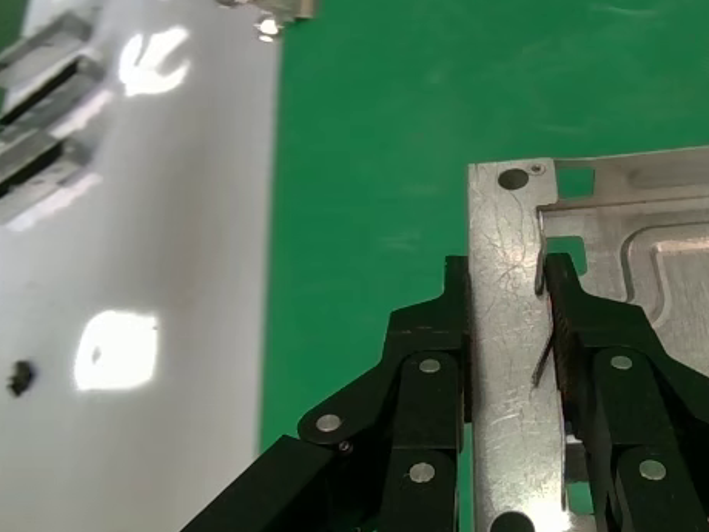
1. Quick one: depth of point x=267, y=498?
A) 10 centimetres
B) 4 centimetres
A
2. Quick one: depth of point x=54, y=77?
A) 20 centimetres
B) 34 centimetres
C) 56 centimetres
C
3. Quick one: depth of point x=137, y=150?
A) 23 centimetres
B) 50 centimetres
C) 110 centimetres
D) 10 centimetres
B
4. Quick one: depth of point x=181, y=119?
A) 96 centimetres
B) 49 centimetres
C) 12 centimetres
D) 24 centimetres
B
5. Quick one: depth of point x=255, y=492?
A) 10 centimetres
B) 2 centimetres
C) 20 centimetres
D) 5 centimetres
A
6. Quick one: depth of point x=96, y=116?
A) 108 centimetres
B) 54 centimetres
B
